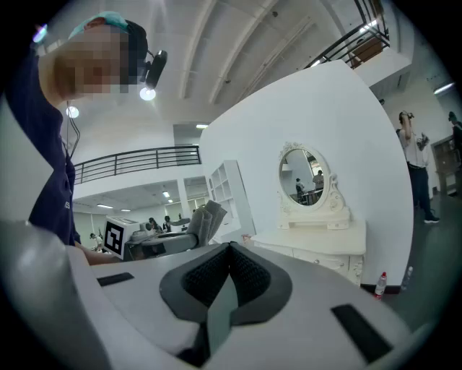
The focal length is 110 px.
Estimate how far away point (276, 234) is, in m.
0.99
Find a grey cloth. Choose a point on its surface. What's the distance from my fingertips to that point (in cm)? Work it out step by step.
Where the fingertips would meet: pixel (224, 236), depth ≈ 10.7 cm
Grey cloth: pixel (206, 221), depth ≈ 19.3 cm
Forward = object depth − fingertip depth = 19.3 − 10.7 = 8.6 cm
Right of the fingertips ≈ -3.9 cm
Down from the fingertips ≈ 1.4 cm
Total distance = √(forward² + right² + down²) = √(8.6² + (-3.9)² + 1.4²) = 9.5 cm
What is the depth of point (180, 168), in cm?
335.9
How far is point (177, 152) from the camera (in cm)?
350.9
